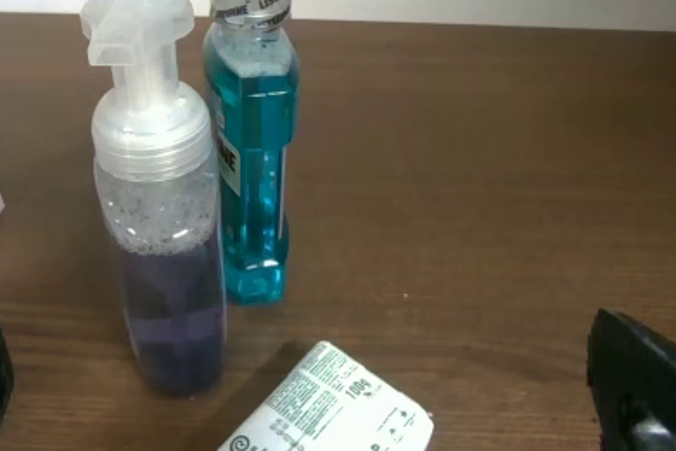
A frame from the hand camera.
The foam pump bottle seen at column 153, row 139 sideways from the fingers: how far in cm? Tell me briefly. 4.1 centimeters to the left, roughly.
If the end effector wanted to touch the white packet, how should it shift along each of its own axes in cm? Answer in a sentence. The fingertips need to go 2.1 centimeters to the right, 10.5 centimeters down and 7.6 centimeters forward.
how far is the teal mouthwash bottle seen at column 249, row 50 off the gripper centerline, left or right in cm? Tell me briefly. Roughly 1.1 centimeters to the left.
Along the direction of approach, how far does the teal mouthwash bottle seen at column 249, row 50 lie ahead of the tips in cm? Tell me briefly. 13.8 centimeters ahead.
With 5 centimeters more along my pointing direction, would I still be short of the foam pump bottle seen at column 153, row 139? Yes
